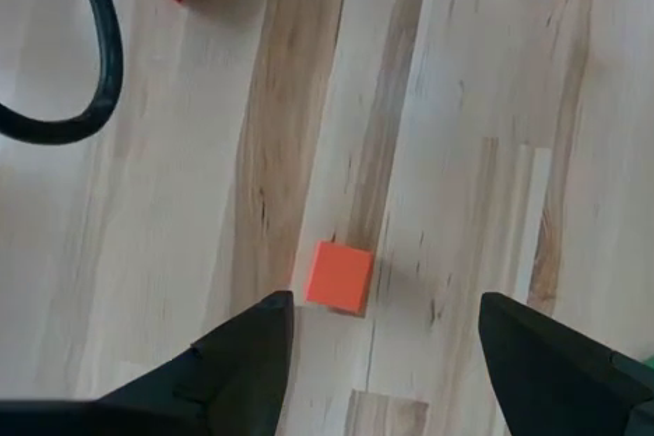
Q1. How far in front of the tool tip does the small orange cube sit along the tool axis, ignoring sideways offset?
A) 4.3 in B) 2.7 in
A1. A

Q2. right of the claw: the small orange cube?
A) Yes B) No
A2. B

